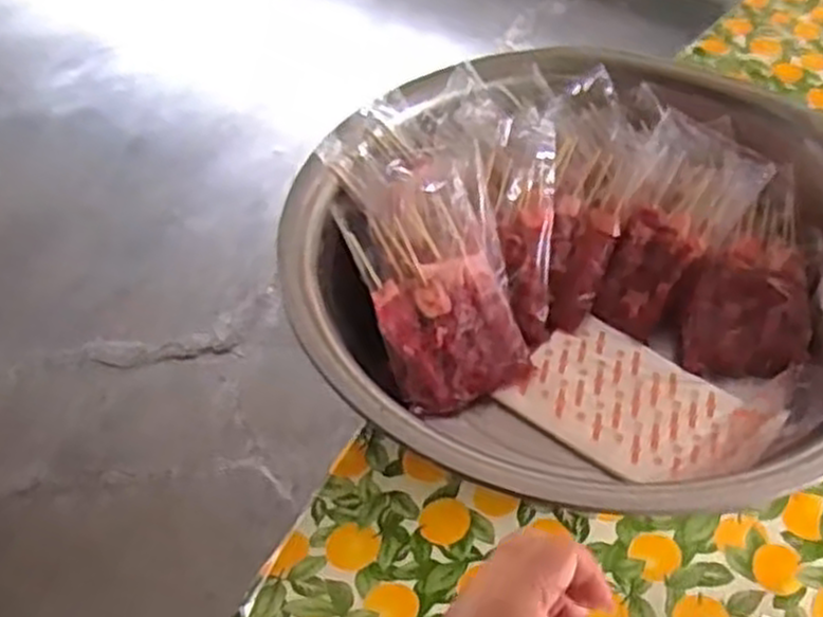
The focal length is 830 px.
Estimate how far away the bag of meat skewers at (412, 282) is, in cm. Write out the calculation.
Endpoints: (372, 110), (446, 417)
Physical size ~ 32.3 cm
Size in the image = sqrt((446 - 372)**2 + (417 - 110)**2) = 316 px
Distance = focal length * physical size / size in the image = 830 * 32.3 / 316 = 84.8 cm
